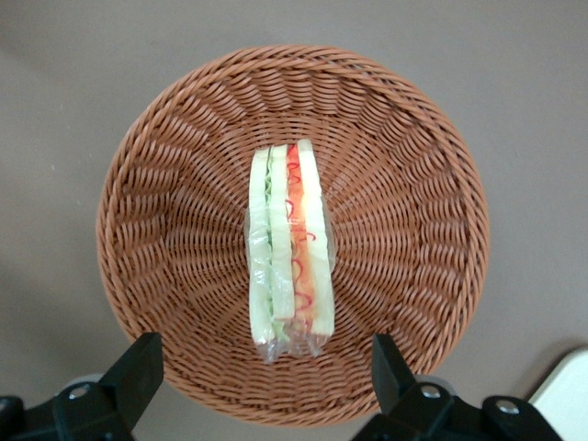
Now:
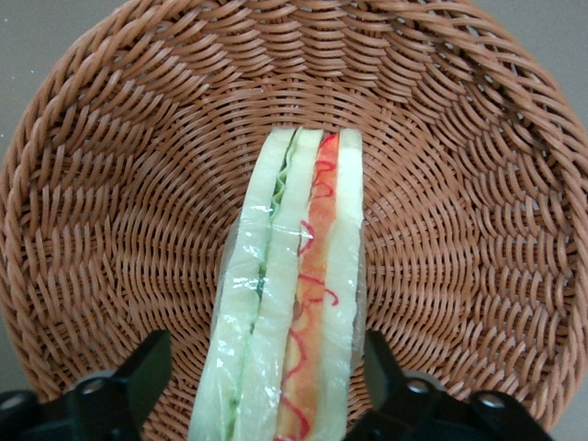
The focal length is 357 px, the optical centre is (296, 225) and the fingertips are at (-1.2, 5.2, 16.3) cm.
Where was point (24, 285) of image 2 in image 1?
[123, 289]
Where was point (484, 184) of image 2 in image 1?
[400, 152]
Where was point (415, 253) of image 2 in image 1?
[369, 208]
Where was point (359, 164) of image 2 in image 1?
[312, 159]
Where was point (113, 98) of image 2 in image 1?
[153, 158]
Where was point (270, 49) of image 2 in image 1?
[241, 103]
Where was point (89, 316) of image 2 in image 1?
[165, 306]
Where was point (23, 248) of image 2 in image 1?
[118, 265]
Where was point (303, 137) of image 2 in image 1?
[275, 151]
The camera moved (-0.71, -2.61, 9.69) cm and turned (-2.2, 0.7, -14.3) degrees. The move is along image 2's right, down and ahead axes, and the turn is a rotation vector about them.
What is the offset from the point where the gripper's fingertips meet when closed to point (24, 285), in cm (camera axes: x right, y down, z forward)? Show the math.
In image 1: (123, 289)
Lens distortion: small
Without the rotation = (123, 289) rotated by (2.2, -0.7, 14.3) degrees = (109, 230)
Disparity in x = 109 - 24 = 85 px
Pixels from centre = 109 - 296 = -187 px
Depth = (focal length * move right - pixels from centre * move ahead) / disparity = (357 * (-0.71) - (-187) * 9.69) / 85 = (-253.47 - (-1812.03)) / 85 = 1558.56 / 85 = 18.3 cm
Right of the camera = (x - centre x) * depth / focal length = (24 - 296) * 18.3 / 357 = -13.9 cm
Down from the camera = (y - centre y) * depth / focal length = (285 - 225) * 18.3 / 357 = 3.1 cm
Offset = (right, down, depth) - fingertips = (-13.9, 3.1, 18.3) - (-1.2, 5.2, 16.3) = (-12.7, -2.1, 2.0) cm
Between the fingers? no
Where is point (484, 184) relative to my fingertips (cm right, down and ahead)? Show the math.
In image 1: (400, 152)
Lens distortion: small
Without the rotation = (400, 152) rotated by (2.2, -0.7, 14.3) degrees = (413, 166)
Disparity in x = 413 - 484 = -71 px
Pixels from centre = 413 - 296 = 117 px
Depth = (focal length * move right - pixels from centre * move ahead) / disparity = (357 * (-0.71) - 117 * 9.69) / (-71) = (-253.47 - 1133.73) / (-71) = -1387.2 / (-71) = 19.5 cm
Right of the camera = (x - centre x) * depth / focal length = (484 - 296) * 19.5 / 357 = 10.3 cm
Down from the camera = (y - centre y) * depth / focal length = (184 - 225) * 19.5 / 357 = -2.2 cm
Offset = (right, down, depth) - fingertips = (10.3, -2.2, 19.5) - (-1.2, 5.2, 16.3) = (11.5, -7.4, 3.2) cm
Between the fingers? no
